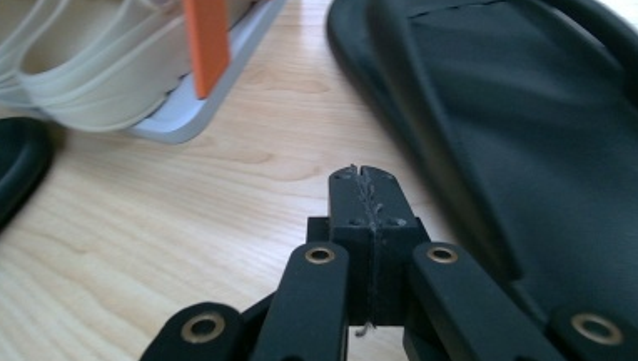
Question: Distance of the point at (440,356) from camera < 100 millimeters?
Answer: yes

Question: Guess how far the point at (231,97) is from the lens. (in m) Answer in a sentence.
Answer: Relative to the camera, the point at (231,97) sits at a depth of 0.259 meters.

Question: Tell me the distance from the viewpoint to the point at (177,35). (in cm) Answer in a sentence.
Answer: The point at (177,35) sits 24.9 centimeters from the camera.

